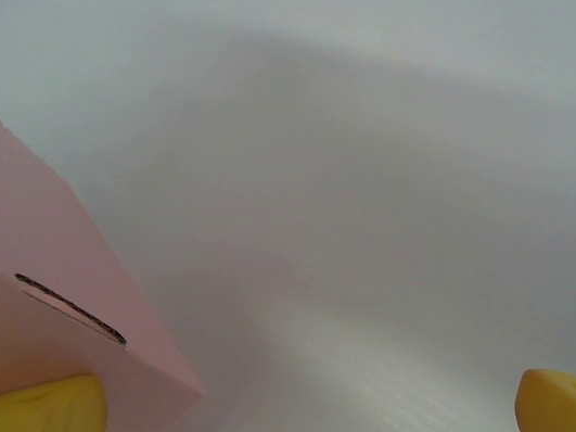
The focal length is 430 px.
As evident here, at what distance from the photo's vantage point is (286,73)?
0.27m

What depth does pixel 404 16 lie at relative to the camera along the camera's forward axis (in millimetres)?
246

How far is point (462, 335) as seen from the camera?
0.17m

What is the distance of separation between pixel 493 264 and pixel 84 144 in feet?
0.99

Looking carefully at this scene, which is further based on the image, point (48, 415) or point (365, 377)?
point (365, 377)

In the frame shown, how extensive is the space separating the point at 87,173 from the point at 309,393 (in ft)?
0.77

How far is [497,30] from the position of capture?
21.6cm

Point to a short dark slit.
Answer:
(73, 306)

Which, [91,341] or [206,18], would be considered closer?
[91,341]

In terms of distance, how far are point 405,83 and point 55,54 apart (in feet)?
1.11

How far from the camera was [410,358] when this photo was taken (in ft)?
0.58

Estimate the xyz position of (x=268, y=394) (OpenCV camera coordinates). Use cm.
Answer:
(-0.9, 8.4, 19.7)

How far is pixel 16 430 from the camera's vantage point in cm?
7.0

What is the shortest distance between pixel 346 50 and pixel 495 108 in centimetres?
9.6

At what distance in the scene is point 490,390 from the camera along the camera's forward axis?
159mm

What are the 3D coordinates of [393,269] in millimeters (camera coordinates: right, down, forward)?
(49, 25, 194)

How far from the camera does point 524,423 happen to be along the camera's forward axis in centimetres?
8.8

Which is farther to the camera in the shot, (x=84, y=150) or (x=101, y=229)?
(x=84, y=150)
